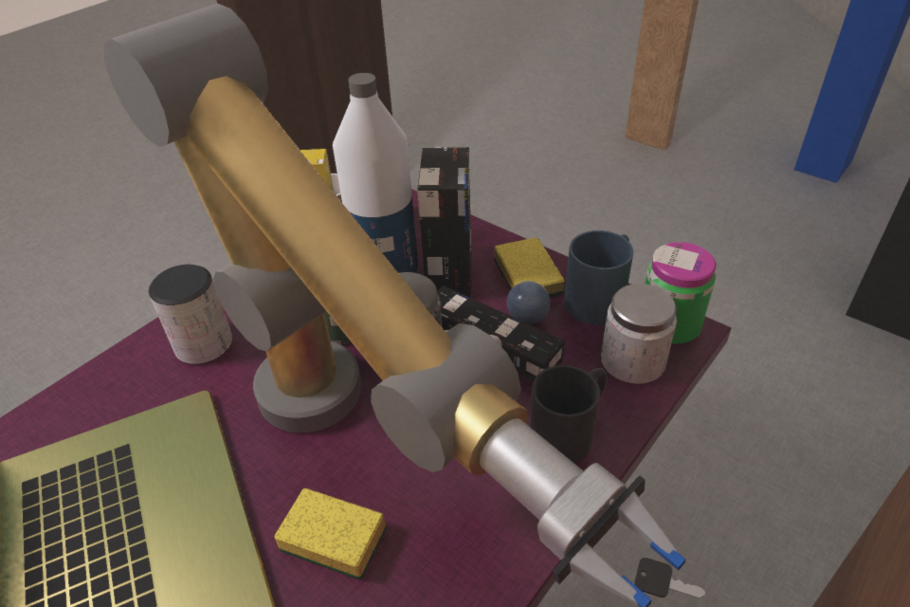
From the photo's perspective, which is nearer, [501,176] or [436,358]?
[436,358]

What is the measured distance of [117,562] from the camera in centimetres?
68.3

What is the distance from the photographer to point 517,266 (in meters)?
0.975

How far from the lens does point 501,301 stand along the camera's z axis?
0.963 m

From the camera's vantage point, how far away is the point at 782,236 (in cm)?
258.2

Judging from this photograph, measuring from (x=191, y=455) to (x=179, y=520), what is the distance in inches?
3.14

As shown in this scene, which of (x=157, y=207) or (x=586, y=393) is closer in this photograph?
(x=586, y=393)

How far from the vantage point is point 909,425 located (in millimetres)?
1941

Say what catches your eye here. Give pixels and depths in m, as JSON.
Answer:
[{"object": "can", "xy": [191, 313], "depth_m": 0.835}, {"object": "box", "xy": [445, 217], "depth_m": 0.871}]

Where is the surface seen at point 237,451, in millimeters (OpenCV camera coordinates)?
(-245, 167, 792)

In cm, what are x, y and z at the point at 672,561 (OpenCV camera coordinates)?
(16.2, 19.2, 52.2)

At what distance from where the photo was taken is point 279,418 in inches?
31.24

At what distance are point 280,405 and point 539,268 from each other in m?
0.396

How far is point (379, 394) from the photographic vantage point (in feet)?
2.050

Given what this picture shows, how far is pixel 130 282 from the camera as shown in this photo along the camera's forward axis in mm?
2514

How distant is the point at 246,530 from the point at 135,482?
146 millimetres

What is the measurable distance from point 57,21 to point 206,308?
461.4 centimetres
